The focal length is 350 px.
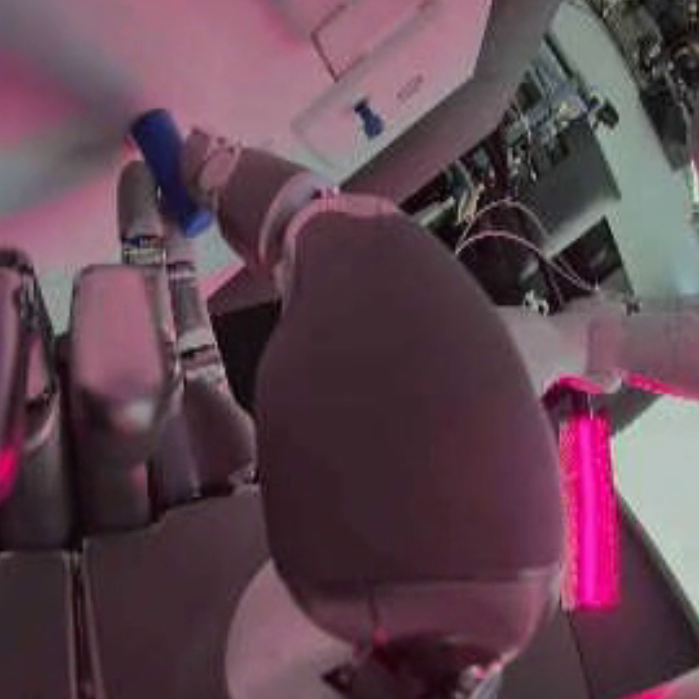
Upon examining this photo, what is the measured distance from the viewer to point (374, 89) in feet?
0.671

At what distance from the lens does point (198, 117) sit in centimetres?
13.2

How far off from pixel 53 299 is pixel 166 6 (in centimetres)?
17.4

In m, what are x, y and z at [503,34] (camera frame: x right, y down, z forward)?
(0.166, -0.232, 0.274)

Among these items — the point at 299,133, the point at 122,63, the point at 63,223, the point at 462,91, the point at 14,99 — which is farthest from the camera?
the point at 462,91

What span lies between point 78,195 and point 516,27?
1.290 ft

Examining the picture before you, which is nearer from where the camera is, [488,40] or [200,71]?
[200,71]

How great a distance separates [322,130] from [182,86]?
0.394 feet

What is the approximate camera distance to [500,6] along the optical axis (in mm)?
221

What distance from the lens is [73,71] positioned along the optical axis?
0.070 meters

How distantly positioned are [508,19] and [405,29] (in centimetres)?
17.0

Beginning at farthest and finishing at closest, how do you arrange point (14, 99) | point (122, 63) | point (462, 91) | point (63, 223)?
point (462, 91) → point (63, 223) → point (122, 63) → point (14, 99)

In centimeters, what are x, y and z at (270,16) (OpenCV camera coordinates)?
(-2.6, -10.5, 10.9)

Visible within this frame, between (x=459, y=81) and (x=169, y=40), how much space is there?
30.2cm

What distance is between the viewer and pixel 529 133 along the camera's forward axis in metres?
1.406

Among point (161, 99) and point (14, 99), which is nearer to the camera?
point (14, 99)

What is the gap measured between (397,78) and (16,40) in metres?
0.222

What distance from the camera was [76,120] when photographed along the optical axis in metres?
0.086

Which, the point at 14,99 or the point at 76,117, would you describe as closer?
the point at 14,99

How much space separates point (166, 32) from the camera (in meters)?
0.085

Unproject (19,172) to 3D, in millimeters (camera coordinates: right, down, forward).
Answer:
(-120, -51, 82)

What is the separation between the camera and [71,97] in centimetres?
7.7

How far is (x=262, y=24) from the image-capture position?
11.0 centimetres
